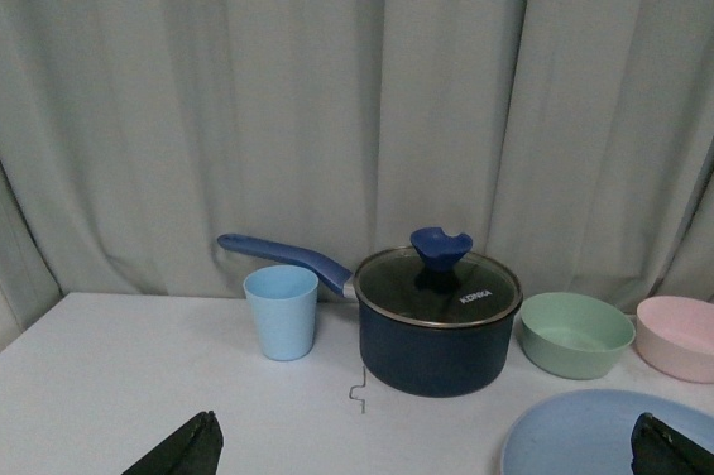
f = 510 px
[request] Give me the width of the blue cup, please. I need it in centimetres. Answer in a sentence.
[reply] Width-wise, the blue cup comes in at 6.3 cm.
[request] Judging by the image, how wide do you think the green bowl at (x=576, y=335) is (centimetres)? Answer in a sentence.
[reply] The green bowl at (x=576, y=335) has a width of 11.5 cm.
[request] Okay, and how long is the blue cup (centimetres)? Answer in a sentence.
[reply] Physically, the blue cup is about 10.3 cm in length.
